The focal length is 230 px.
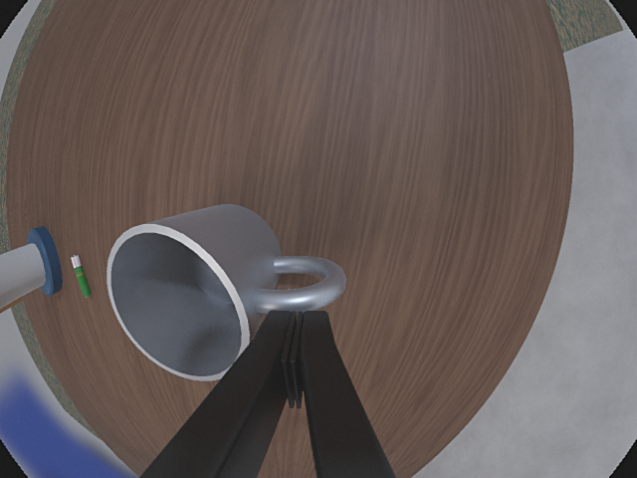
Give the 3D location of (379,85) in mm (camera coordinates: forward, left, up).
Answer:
(122, -39, 97)

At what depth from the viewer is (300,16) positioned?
0.109 meters

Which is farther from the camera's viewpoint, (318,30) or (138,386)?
(138,386)

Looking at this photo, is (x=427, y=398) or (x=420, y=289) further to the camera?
(x=427, y=398)

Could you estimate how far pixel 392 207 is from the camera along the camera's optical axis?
140 mm

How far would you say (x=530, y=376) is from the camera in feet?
0.901

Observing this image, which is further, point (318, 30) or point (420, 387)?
point (420, 387)

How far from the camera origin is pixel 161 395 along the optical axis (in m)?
0.191

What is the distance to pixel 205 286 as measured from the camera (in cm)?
15.0

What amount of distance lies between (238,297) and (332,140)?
10.4 cm

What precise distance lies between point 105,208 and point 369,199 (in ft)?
0.708

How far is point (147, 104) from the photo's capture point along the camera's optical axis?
12.3 cm

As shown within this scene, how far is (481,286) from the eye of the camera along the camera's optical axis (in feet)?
0.500

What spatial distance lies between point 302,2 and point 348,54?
6.0 cm

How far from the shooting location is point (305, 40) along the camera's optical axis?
11.5 centimetres

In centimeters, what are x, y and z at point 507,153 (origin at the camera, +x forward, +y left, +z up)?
(12.9, -14.3, 6.5)

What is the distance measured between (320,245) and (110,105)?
0.715 ft

